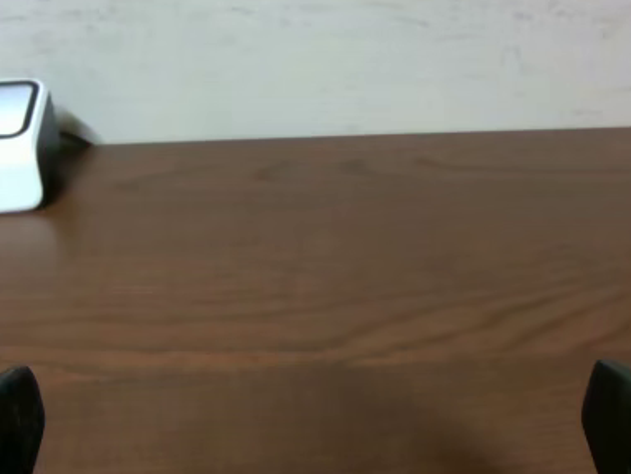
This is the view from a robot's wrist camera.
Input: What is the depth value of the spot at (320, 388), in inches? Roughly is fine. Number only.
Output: 12
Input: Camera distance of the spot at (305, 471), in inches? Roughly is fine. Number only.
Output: 10
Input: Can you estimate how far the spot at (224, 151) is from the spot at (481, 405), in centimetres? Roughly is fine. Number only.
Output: 38
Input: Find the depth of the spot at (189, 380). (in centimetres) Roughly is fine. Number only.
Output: 31
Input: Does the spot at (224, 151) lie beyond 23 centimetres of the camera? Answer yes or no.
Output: yes
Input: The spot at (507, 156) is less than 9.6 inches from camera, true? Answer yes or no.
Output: no
